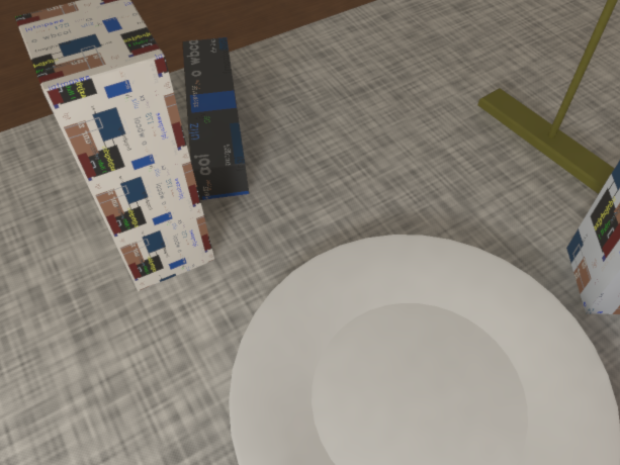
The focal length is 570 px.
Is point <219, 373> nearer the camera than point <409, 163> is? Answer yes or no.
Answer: Yes.
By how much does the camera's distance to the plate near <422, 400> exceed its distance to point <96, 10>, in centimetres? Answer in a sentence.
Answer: The gap is 5.5 cm.
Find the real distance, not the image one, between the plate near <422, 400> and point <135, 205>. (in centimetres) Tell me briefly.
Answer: Straight line: 23.8 cm.
